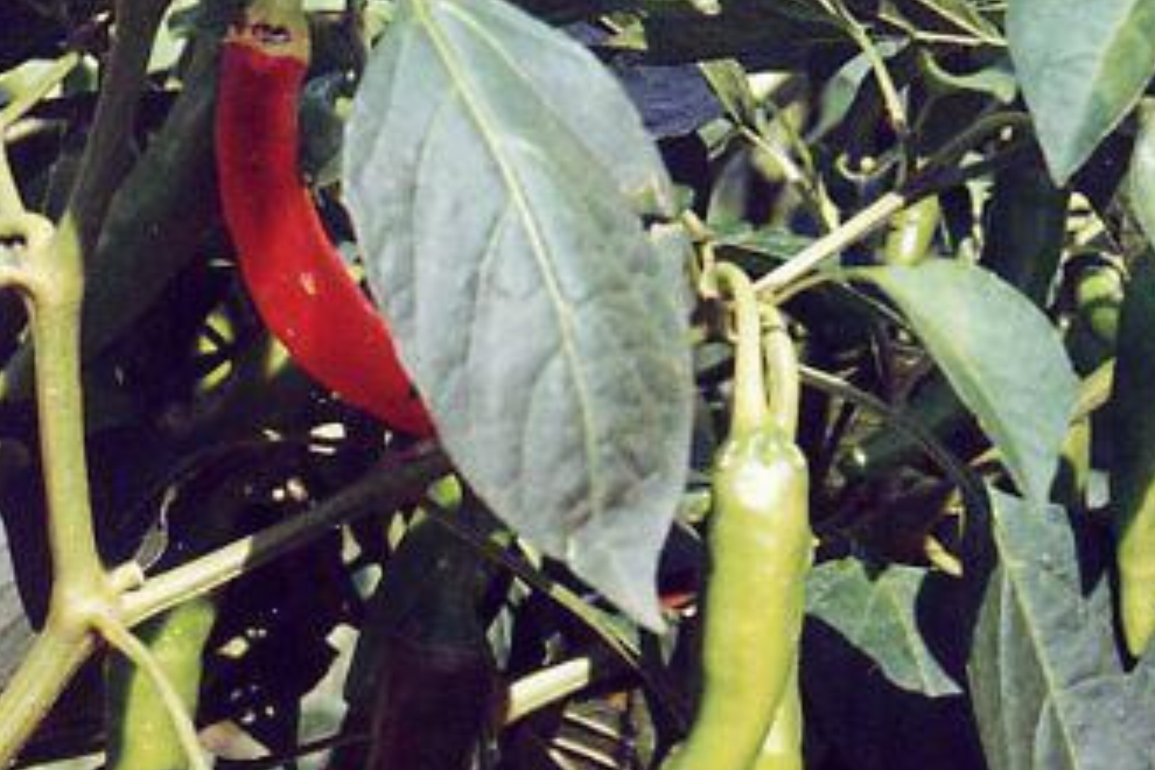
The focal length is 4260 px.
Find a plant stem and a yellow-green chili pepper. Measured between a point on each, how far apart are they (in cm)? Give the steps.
Plant stem: at (281, 537), depth ≈ 61.8 cm
Yellow-green chili pepper: at (733, 624), depth ≈ 57.0 cm
Difference across the image ≈ 6.1 cm
Depth difference = 61.8 − 57.0 = 4.8 cm
Straight-line distance = √(difference across the image² + depth difference²) = √(6.1² + 4.8²) = 7.8 cm
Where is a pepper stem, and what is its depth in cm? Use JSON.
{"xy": [743, 344], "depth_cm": 57.1}
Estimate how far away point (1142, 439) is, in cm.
59.3
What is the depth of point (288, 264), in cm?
59.2
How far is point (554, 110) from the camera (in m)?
0.536
